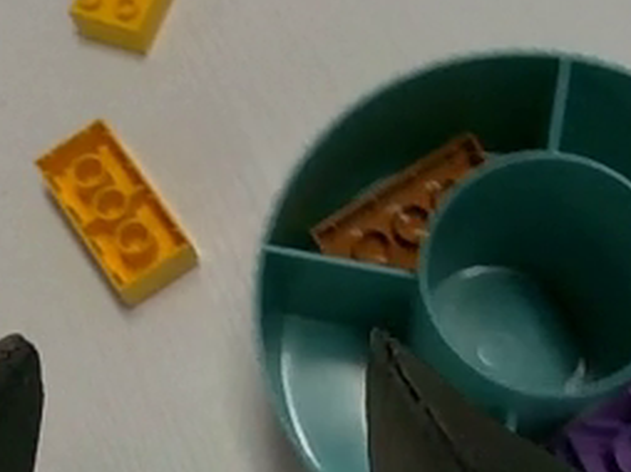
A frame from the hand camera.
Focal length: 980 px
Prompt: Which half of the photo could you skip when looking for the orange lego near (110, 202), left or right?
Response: right

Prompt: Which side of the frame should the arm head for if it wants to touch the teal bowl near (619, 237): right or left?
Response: right

